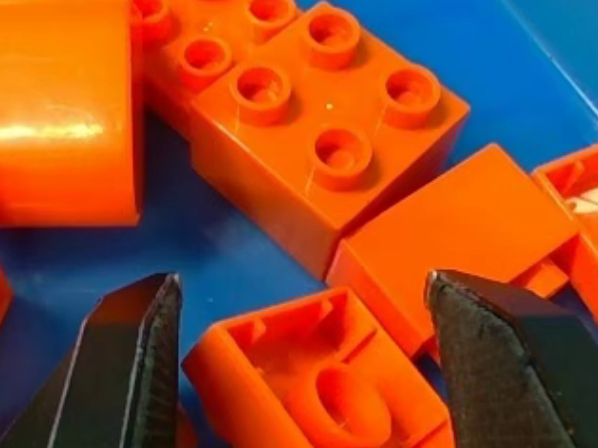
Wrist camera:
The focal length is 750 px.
Question: How far off is the surface at column 105, row 242 from the surface at column 365, row 431? No need to be exact.
Answer: The surface at column 365, row 431 and the surface at column 105, row 242 sit about 5 centimeters from each other.

Question: Find the depth of the surface at column 238, row 37. No need to be exact.
Answer: Looking through the camera, the surface at column 238, row 37 is about 14 centimeters away.

Question: As seen in the photo, which lies farther from the camera: the surface at column 131, row 403 or the surface at column 532, row 116?
Answer: Checking the surface at column 131, row 403 against the surface at column 532, row 116, the farther from the camera turns out to be the surface at column 532, row 116.

Question: What distance is the surface at column 338, row 4 from the camera at? No need to be exact.
Answer: The camera sees the surface at column 338, row 4 at a depth of 16 centimeters.

Question: What's the depth to the surface at column 365, row 431? No need to be exact.
Answer: The z-distance from the camera to the surface at column 365, row 431 is 10 centimeters.

Question: Say how far the surface at column 238, row 37 is from the surface at column 131, row 403. No need to be exact.
Answer: The Euclidean distance from the surface at column 238, row 37 to the surface at column 131, row 403 measures 8 centimeters.

Question: Please report the distance between the lens and the surface at column 278, row 376. No need to be exact.
Answer: The camera sees the surface at column 278, row 376 at a depth of 11 centimeters.

